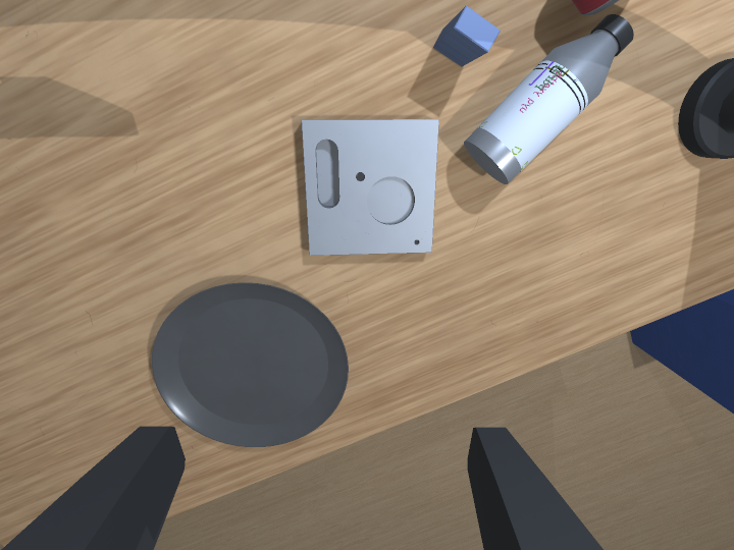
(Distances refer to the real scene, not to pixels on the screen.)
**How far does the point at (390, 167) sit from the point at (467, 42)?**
11.4 cm

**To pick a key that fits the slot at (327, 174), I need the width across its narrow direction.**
2.1 cm

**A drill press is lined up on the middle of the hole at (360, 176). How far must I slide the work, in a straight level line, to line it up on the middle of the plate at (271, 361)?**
23.8 cm

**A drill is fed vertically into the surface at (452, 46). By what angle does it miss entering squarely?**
90°

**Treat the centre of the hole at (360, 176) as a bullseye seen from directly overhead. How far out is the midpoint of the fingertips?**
4.0 cm

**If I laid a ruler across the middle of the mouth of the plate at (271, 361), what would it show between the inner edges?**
20.7 cm

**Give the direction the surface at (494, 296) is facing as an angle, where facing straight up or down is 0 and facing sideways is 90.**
0°

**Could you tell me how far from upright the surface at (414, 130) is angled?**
90°

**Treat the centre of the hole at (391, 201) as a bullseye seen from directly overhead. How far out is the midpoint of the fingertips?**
5.5 cm

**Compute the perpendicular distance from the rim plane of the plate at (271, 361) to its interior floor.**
1.2 cm

